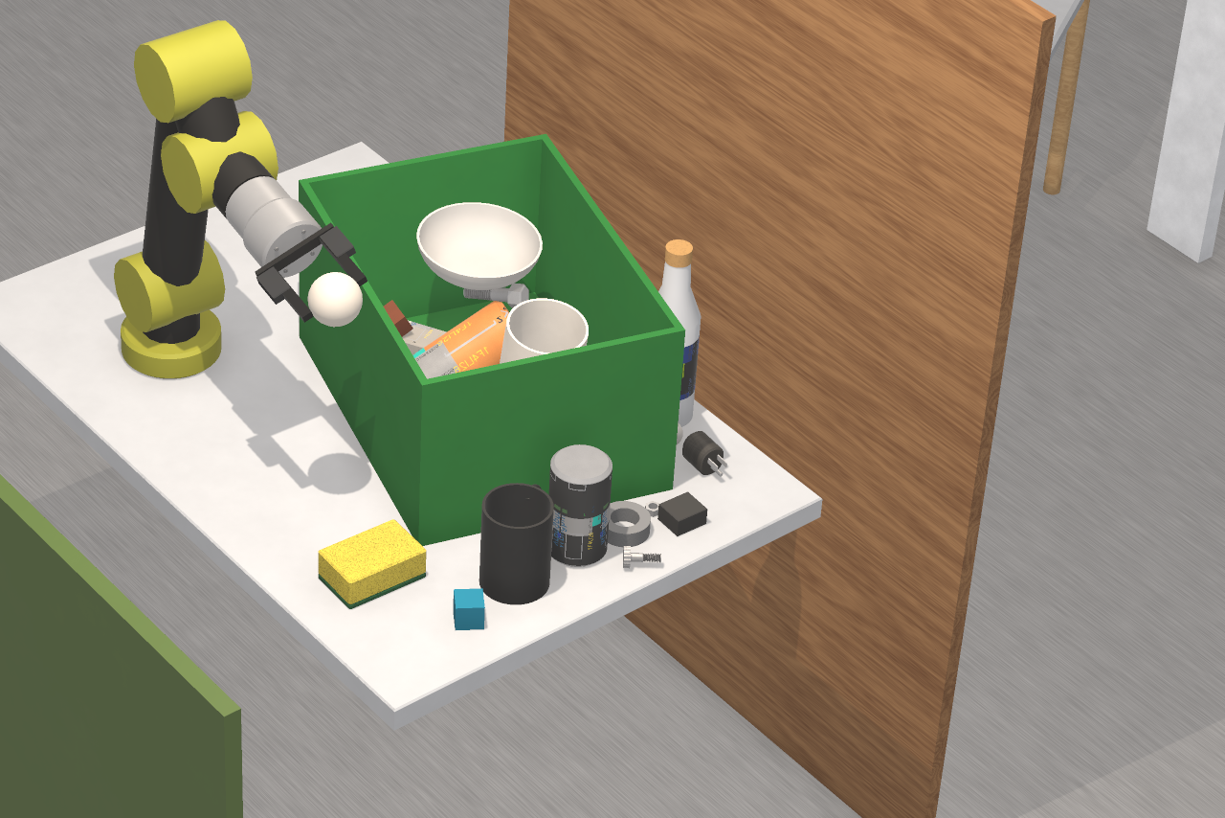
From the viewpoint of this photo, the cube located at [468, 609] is 3.65 meters away.
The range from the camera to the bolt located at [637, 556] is 3.75 meters.
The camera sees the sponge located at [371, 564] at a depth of 3.68 meters.
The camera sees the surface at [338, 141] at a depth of 5.66 meters.
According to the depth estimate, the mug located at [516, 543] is 3.65 meters from the camera.
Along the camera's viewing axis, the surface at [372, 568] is 3.68 meters out.
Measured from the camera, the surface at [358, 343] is 3.83 meters away.
